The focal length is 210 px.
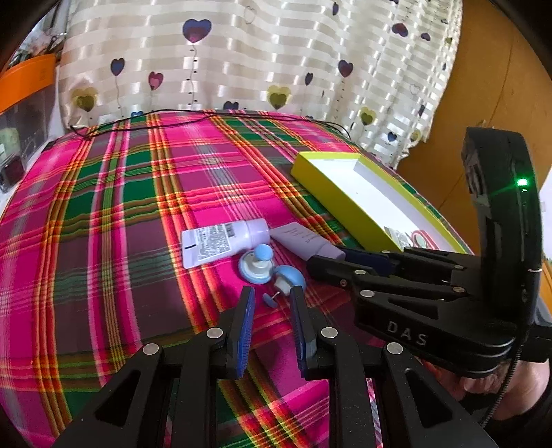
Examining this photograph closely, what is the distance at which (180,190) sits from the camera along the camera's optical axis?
20.5 cm

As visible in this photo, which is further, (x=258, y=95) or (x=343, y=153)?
(x=258, y=95)

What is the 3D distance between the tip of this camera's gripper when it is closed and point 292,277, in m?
0.02

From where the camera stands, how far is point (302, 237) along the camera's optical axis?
177 millimetres

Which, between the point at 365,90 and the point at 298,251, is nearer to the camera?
the point at 298,251

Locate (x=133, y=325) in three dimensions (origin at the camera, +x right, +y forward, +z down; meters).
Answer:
(-0.092, 0.108, 0.058)

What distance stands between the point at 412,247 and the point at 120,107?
1.976 feet

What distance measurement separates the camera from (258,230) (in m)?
0.16

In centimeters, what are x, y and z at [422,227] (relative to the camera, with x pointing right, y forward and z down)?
(23.0, 27.5, -1.4)

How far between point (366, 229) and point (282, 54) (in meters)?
0.53

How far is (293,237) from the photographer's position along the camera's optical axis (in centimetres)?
17.8

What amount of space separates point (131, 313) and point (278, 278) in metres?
0.11

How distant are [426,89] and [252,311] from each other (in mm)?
1060

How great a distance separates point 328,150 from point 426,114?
78.4cm

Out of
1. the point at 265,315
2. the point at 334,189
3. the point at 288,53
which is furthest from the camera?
the point at 288,53

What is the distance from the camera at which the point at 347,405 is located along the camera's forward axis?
0.142ft

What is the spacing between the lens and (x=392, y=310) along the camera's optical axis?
0.08 meters

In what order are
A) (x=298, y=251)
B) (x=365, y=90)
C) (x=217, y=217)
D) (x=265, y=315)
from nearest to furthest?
1. (x=265, y=315)
2. (x=298, y=251)
3. (x=217, y=217)
4. (x=365, y=90)

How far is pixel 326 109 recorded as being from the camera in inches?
25.47

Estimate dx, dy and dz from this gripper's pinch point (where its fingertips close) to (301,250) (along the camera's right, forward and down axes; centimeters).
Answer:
(2.2, 4.1, -2.4)

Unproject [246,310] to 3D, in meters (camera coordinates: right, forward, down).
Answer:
(-0.013, 0.096, 0.034)

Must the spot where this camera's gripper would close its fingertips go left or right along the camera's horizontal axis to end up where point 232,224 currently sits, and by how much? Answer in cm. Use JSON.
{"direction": "left", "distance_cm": 3.3}

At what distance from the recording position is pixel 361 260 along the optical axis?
161mm

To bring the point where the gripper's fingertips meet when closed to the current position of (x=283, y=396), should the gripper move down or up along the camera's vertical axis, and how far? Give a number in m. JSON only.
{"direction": "down", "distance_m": 0.063}

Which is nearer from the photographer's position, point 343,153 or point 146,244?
point 146,244

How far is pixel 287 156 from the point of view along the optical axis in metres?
0.32
